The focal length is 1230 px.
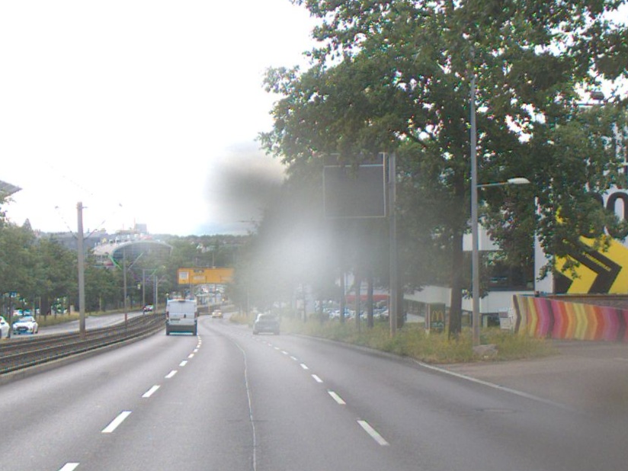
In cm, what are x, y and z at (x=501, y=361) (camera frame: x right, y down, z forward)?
(479, 308, 3164)

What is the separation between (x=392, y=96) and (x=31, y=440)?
25.1 meters

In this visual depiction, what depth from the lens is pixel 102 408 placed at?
1808cm

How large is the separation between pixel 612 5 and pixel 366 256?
41.5m

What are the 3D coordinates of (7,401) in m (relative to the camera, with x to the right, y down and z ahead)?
(-4.84, 2.49, 19.14)

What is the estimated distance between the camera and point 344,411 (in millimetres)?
17927

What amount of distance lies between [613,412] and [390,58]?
62.5 feet

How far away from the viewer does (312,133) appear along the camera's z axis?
37603 mm

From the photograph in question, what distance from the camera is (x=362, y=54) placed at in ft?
113

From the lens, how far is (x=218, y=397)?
2067 centimetres

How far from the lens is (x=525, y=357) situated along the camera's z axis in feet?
105

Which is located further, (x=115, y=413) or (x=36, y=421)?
(x=115, y=413)

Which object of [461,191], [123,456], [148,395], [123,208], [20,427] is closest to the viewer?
[123,456]

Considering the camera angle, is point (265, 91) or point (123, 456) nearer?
point (123, 456)

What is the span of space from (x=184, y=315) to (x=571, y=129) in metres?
47.9

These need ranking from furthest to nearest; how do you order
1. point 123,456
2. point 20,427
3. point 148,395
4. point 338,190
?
point 338,190 → point 148,395 → point 20,427 → point 123,456

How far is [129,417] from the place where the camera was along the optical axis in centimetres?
1674

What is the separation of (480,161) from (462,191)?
2.21m

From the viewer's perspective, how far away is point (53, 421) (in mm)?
16183

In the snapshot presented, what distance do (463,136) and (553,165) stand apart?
9.10ft

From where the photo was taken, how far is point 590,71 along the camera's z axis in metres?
16.4

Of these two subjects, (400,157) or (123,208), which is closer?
(400,157)

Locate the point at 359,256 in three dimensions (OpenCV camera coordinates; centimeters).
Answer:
(224, 103, 6192)
